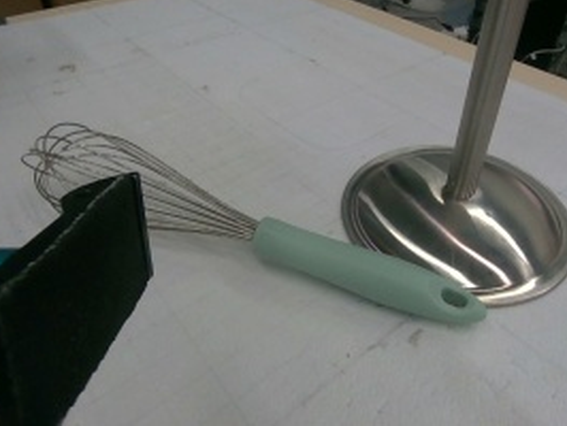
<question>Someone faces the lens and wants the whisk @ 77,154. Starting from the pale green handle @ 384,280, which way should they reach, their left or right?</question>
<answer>right</answer>
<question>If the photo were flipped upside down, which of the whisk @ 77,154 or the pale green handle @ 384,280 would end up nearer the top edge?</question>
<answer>the pale green handle</answer>
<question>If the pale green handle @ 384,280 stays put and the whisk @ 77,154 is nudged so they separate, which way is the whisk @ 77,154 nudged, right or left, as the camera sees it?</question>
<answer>left</answer>
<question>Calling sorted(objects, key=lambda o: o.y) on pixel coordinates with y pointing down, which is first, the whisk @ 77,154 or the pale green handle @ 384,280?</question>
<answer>the whisk</answer>
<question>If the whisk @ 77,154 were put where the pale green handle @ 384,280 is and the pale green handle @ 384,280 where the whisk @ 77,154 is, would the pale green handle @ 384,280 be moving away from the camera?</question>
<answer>yes</answer>
